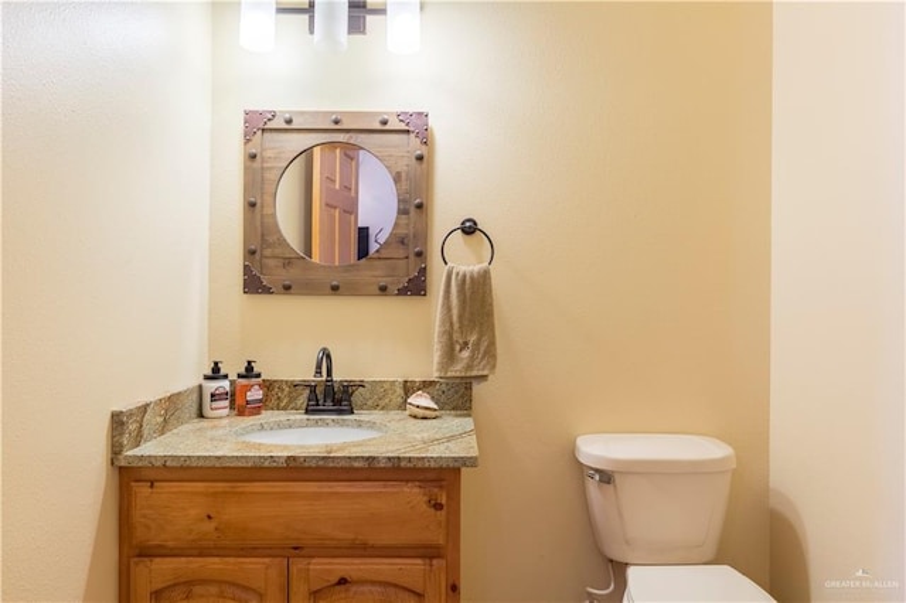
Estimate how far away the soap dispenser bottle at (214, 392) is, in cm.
147.3
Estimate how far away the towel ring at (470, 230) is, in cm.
161.1
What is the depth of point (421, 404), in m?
1.49
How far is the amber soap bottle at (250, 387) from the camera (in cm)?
150.7
